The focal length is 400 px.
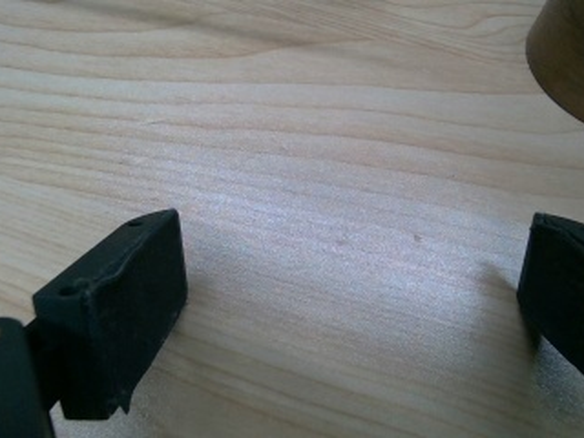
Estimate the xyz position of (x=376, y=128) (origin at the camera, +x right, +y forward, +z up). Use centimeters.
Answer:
(2.7, 12.2, 2.8)

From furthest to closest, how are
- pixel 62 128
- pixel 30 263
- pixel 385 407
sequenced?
pixel 62 128
pixel 30 263
pixel 385 407

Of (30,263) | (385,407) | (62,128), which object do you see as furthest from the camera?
(62,128)

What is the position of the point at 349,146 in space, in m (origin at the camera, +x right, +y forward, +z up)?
(0.018, 0.119, 0.022)

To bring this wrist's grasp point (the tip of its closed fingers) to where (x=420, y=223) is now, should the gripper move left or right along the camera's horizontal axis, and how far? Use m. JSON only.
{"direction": "right", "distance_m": 0.019}

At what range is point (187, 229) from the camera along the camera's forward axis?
0.360 ft

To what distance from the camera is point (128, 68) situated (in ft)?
0.453

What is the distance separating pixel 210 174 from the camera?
0.385ft

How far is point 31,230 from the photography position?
0.112 metres

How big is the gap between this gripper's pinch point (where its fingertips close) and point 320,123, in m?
0.041

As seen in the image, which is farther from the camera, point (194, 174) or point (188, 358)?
point (194, 174)

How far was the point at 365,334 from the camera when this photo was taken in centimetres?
9.4

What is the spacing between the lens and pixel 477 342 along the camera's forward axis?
92mm

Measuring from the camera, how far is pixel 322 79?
132 millimetres

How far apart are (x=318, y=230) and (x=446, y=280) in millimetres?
36

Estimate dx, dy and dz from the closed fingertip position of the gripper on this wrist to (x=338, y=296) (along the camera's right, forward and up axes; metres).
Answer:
(-0.005, -0.012, -0.011)

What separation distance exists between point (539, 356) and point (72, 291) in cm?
9.9

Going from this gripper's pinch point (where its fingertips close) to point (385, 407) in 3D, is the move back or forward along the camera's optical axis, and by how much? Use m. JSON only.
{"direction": "back", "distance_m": 0.025}

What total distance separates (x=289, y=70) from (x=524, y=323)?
0.342 ft

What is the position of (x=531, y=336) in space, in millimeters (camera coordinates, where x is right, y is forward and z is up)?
(58, 92, -29)

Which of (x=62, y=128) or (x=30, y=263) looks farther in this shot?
(x=62, y=128)

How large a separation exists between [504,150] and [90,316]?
0.377 feet

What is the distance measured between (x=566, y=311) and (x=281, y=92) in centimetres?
10.0

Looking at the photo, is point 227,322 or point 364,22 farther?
point 364,22

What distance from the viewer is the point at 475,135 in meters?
0.119

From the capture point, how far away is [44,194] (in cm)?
11.7
